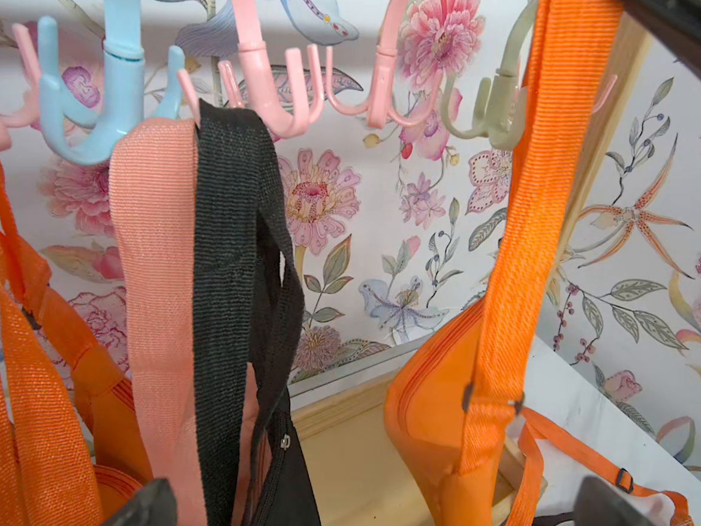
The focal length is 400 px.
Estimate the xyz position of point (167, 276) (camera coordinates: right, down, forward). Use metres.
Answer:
(-0.082, 0.006, 0.190)

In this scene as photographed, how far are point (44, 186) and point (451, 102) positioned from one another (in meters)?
0.482

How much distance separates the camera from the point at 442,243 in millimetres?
707

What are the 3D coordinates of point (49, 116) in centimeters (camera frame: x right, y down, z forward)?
(-11.6, -5.3, 16.7)

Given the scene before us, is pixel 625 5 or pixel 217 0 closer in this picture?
pixel 625 5

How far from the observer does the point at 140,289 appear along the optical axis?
0.190 metres

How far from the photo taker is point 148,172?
0.586 ft

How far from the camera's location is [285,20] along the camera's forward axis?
16.56 inches

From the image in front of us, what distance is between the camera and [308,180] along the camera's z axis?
1.725ft

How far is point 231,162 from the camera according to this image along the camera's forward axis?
0.159 m

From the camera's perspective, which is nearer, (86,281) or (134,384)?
(134,384)

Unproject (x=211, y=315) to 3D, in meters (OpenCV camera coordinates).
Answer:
(-0.051, 0.019, 0.154)

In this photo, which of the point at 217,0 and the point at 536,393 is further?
the point at 536,393

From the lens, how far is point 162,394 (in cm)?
21.4

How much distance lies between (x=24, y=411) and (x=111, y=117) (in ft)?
0.390

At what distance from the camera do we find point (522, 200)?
0.167 metres

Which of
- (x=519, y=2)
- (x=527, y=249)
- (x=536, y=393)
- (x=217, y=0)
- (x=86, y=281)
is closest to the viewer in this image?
(x=527, y=249)

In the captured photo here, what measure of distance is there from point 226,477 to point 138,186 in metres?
0.118

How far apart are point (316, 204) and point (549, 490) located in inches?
19.46

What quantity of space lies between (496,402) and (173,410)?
0.166m

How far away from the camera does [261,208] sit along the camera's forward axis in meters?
0.169

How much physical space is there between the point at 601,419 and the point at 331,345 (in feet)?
1.537

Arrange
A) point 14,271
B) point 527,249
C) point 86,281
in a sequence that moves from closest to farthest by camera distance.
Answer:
point 527,249, point 14,271, point 86,281
